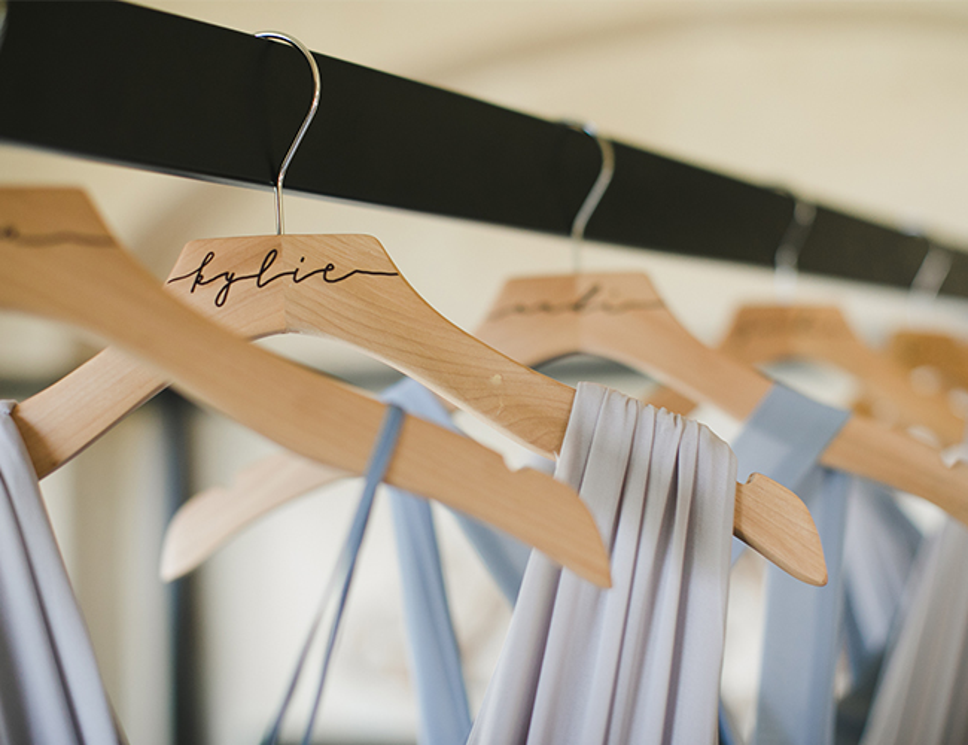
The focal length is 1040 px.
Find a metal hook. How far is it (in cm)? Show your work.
Pixel: (304, 121)
Opposite edges: (280, 234), (300, 42)
Size in the image = √((300 - 280)² + (234 - 42)²) = 193 px
Actual size ≈ 8.0 cm
Distance = focal length · actual size / size in the image = 1040 · 8.0 / 193 = 43.1 cm
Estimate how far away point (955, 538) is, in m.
0.584
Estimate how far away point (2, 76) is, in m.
0.376
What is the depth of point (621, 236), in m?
0.596
